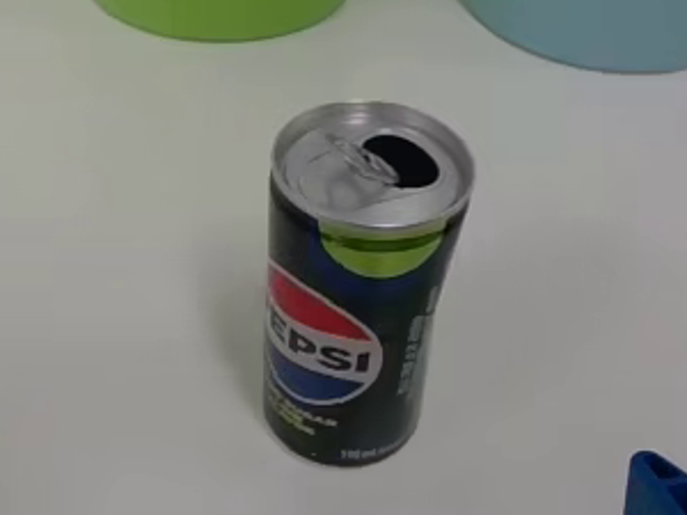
Looking at the picture, what's the actual width of the can at (358, 310) in cm? -> around 4.7 cm
how big is the can at (358, 310) lengthwise
[cm] -> around 10.9 cm
